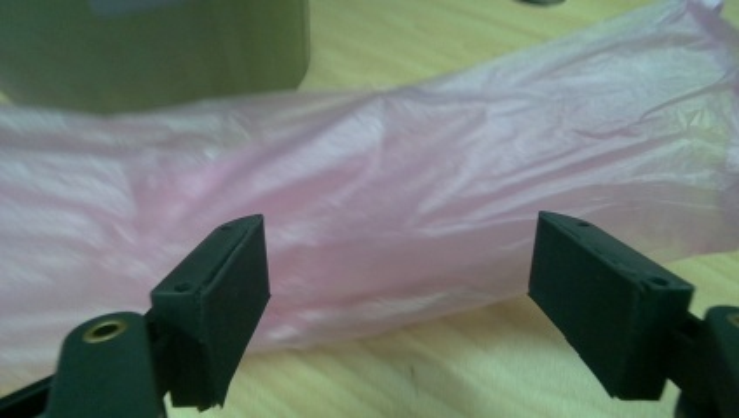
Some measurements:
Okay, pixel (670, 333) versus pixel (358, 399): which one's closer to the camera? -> Pixel (670, 333)
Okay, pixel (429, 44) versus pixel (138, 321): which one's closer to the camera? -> Pixel (138, 321)
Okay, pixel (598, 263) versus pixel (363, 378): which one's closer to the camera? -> Pixel (598, 263)
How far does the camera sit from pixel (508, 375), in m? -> 0.130 metres
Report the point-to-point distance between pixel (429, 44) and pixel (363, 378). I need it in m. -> 0.209 metres
